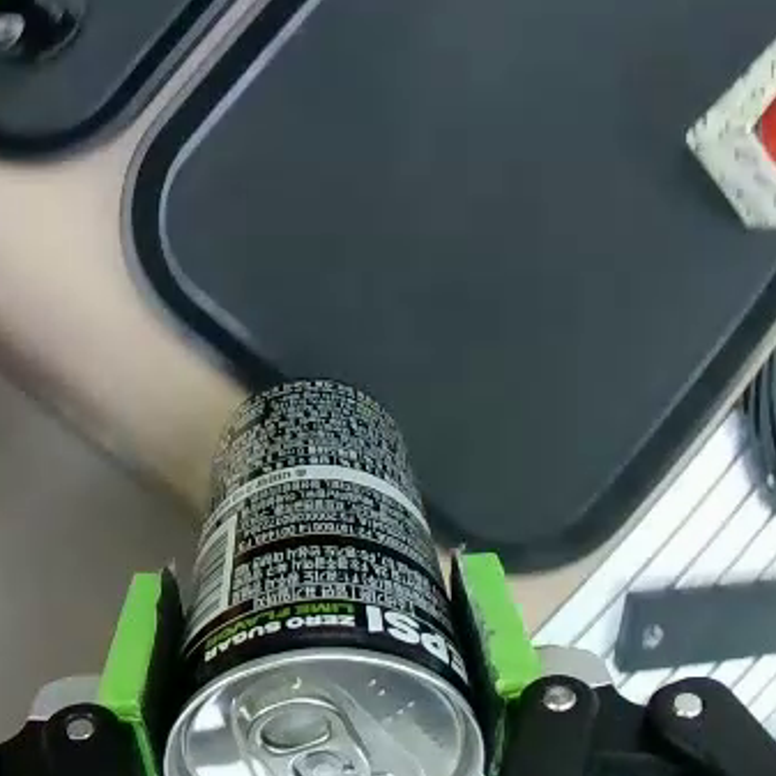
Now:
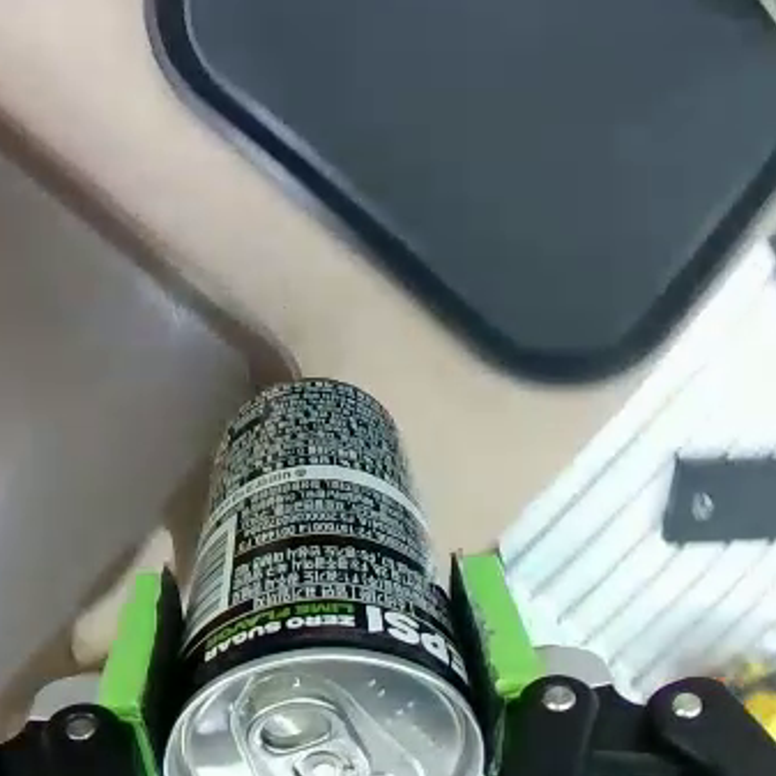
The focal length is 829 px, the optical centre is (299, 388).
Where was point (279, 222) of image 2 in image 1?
hidden
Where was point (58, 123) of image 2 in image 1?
[35, 329]
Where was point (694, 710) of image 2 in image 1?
on the gripper
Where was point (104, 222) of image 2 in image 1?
[83, 428]
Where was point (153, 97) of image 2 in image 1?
[128, 308]
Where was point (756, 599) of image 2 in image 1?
hidden
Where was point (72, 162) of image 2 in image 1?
[50, 368]
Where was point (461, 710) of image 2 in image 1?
on the gripper
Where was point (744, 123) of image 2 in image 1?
[700, 314]
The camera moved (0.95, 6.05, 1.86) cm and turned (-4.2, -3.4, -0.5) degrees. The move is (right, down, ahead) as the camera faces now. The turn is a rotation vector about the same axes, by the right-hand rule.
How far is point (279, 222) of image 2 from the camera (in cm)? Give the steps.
Same point in image 1: hidden, so can't triangulate
Depth by eye ≈ 33.9 cm
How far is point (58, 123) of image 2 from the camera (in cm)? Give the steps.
Same point in image 1: (35, 329)
Lens distortion: too large to triangulate
Depth by eye ≈ 32.8 cm
